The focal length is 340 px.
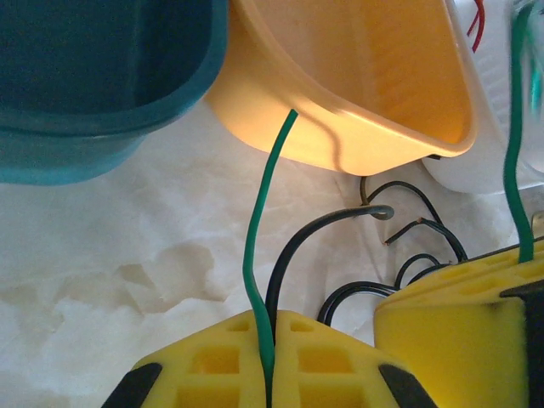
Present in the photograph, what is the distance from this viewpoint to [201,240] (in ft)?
0.49

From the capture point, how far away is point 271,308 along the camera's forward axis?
87mm

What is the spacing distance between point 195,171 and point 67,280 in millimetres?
70

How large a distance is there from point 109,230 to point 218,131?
0.245 ft

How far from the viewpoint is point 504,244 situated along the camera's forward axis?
31.3 centimetres

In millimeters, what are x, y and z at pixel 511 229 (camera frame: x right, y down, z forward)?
(245, 23, 330)

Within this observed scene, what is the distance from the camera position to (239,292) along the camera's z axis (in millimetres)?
153

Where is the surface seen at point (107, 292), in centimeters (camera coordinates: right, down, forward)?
(-5.9, 3.2, 12.4)

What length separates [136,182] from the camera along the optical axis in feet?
0.47

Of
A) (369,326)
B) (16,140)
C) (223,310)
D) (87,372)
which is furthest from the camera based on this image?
(369,326)

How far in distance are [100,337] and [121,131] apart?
0.263ft

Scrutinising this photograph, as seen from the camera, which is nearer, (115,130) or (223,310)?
(115,130)

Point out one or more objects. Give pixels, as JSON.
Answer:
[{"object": "green cable", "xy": [251, 239]}, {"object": "black cable", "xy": [286, 256]}]

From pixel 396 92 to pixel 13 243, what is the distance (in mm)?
239

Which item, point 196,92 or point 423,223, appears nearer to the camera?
point 196,92

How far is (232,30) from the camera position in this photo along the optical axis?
0.12 metres

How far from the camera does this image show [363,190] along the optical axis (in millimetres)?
219

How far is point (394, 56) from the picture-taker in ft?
0.81
